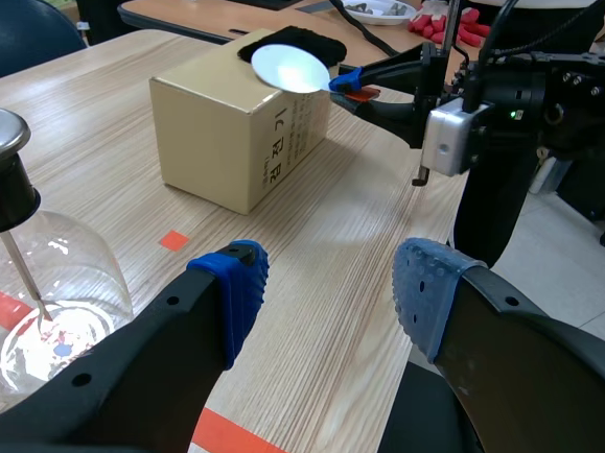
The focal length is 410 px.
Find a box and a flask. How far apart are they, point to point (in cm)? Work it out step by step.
Box: pixel (237, 129), depth ≈ 30.8 cm
Flask: pixel (38, 295), depth ≈ 18.7 cm
Offset in the image plane ≈ 13.1 cm
Depth offset = 30.8 - 18.7 = 12.1 cm
Total distance = √(offset in the image plane² + depth offset²) = √(13.1² + 12.1²) = 17.8 cm
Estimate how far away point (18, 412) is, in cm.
6.3
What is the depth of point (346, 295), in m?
0.304
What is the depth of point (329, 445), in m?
0.227
